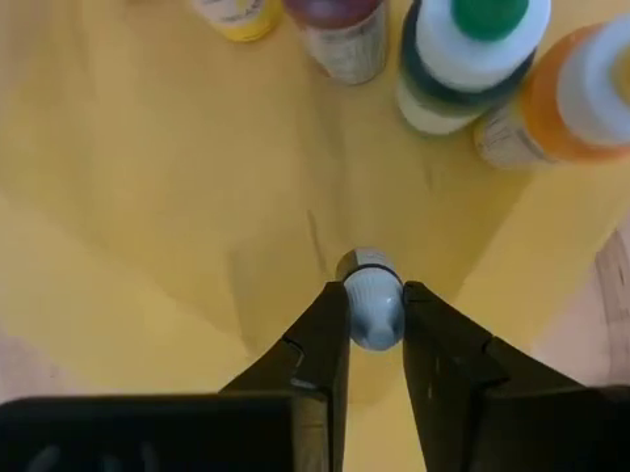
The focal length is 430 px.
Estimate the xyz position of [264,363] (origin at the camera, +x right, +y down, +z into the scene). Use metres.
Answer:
(-0.008, 0.020, 0.066)

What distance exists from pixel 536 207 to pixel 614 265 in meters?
0.043

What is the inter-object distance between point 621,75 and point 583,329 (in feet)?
0.450

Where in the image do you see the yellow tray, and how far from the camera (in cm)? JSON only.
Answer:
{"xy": [121, 171], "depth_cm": 20.9}

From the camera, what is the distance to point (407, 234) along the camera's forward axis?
190 mm

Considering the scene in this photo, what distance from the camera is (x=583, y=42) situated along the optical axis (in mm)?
89

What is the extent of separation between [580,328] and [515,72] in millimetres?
136

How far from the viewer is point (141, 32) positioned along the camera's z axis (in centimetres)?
19.9

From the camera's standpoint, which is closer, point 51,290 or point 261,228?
point 261,228

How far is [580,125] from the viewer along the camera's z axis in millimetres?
94

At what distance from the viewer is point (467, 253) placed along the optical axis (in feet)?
0.613

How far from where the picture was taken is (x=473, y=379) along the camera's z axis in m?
0.062

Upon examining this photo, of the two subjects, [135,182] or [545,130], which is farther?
[135,182]

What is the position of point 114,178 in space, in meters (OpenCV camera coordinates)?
(-0.096, -0.027, 0.210)

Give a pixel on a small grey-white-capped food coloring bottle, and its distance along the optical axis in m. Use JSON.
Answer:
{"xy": [372, 304], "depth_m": 0.102}

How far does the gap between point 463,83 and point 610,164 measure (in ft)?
0.385

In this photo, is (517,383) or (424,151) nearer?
(517,383)

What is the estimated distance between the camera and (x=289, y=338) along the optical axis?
75 mm

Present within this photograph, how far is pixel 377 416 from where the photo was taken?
203 millimetres
